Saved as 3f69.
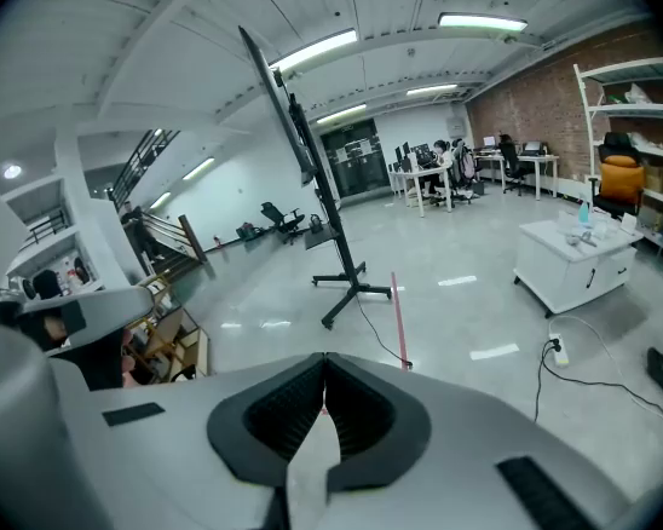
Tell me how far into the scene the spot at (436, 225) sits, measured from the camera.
Its depth is about 2.44 metres.

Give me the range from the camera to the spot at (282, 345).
The camera is 1.27 metres from the spot at (282, 345).

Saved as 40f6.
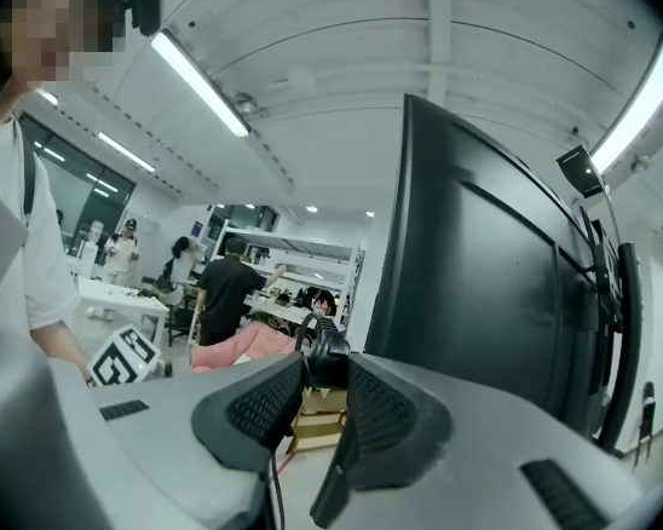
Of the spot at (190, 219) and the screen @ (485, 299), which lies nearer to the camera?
Should be the screen @ (485, 299).

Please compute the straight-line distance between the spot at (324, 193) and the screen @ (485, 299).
About 2.84 metres apart.

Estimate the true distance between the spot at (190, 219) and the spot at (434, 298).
Approximately 5.64 metres.

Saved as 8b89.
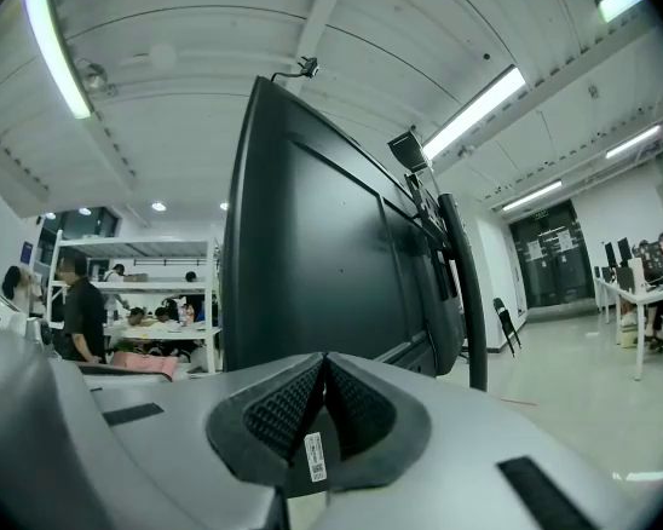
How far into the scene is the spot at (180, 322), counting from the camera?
It's 1.35 metres away.

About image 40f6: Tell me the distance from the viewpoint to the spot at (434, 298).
Maybe 0.16 metres.

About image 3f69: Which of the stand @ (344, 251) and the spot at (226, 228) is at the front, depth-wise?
I'd say the stand @ (344, 251).

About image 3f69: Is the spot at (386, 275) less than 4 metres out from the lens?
Yes.

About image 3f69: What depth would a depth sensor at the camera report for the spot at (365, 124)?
4.84 metres or so.

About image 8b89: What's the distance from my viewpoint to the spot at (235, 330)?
It's roughly 0.14 metres from the lens.

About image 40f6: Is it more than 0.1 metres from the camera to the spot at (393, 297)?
Yes.

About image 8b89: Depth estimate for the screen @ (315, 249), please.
It's 0.22 metres away.

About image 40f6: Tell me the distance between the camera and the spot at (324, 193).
The spot at (324, 193) sits about 2.73 metres away.

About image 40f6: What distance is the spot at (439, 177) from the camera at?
Somewhere near 0.19 metres.

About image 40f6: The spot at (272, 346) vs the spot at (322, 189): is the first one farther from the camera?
No.

